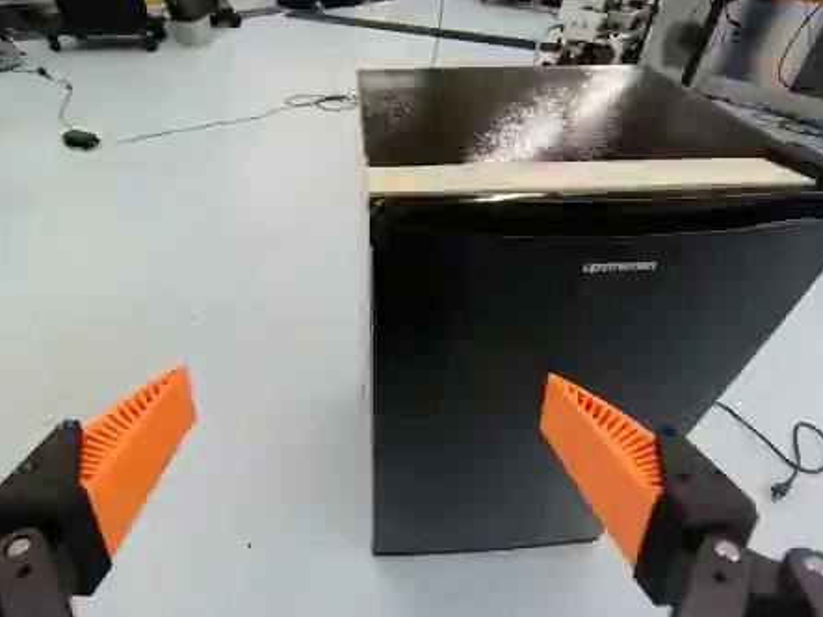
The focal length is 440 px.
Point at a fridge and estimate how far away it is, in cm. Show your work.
Position in the image: (504, 322)
Edges: (370, 313), (799, 299)
Apparent size = sqrt((799 - 370)^2 + (313 - 299)^2) = 429 px
Real size ≈ 45.9 cm
Depth = focal length * real size / apparent size = 440 * 45.9 / 429 = 47.1 cm
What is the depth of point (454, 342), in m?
0.481
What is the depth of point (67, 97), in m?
2.945
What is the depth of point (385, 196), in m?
0.396
